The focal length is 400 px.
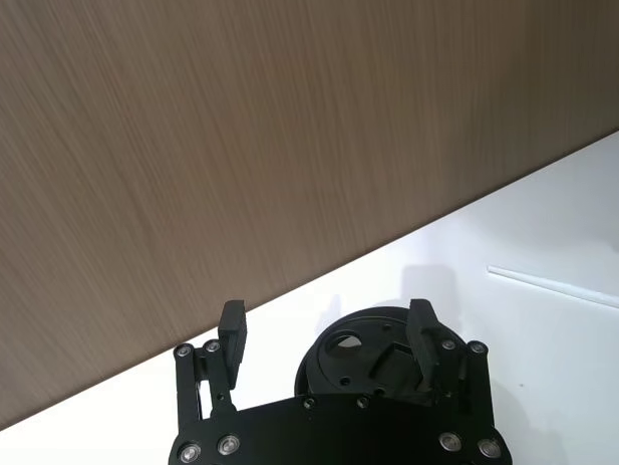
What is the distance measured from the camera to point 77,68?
0.967 ft

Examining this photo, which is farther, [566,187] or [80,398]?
[566,187]

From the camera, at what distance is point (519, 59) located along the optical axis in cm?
46.9

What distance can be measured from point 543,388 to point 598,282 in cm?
13.4

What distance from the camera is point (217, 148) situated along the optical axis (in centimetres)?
35.8

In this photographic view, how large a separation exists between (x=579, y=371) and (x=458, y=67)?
0.327 metres

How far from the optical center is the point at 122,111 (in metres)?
0.317

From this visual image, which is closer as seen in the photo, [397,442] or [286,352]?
[397,442]

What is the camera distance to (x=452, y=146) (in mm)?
472

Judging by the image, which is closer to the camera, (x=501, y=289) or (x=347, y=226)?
(x=501, y=289)

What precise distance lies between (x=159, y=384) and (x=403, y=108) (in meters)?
0.370

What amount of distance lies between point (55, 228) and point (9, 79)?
0.376 ft

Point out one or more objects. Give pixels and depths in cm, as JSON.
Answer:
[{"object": "lid", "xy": [356, 353], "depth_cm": 19.4}]

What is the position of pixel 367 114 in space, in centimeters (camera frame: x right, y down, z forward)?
(6.1, -12.3, 41.1)

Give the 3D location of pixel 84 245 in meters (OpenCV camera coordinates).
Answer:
(-0.194, 0.011, 0.339)

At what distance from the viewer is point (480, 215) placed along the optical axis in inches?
18.86

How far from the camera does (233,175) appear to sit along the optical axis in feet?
1.225

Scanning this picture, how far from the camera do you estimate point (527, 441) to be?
0.239 m
